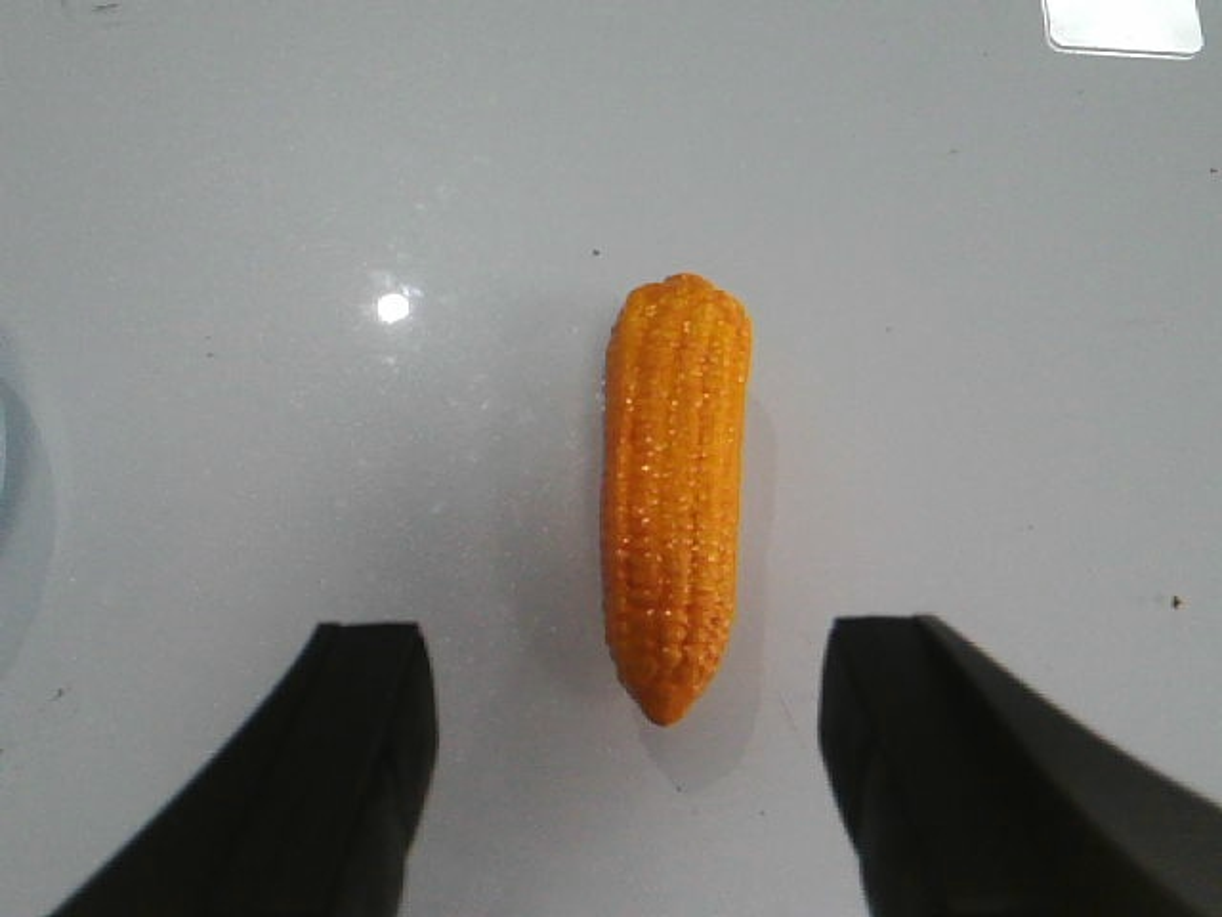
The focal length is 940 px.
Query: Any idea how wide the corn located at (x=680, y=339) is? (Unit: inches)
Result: 1.6 inches.
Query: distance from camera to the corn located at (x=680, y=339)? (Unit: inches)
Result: 11.1 inches.
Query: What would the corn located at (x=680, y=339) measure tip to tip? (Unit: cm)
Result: 13.4 centimetres.
